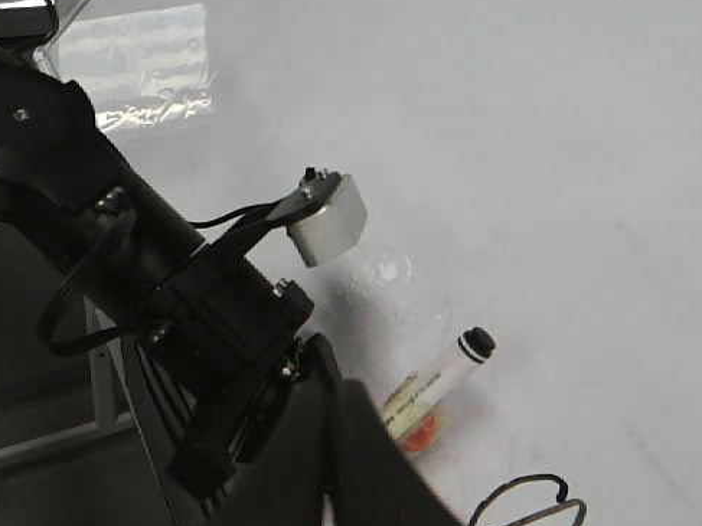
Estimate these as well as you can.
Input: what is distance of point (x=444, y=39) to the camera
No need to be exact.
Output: About 18 inches
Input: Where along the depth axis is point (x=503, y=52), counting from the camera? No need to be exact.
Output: About 17 inches
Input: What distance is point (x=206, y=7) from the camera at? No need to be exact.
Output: About 24 inches
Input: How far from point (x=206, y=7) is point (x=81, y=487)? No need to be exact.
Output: About 40 inches
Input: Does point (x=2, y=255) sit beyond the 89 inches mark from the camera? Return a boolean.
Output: False
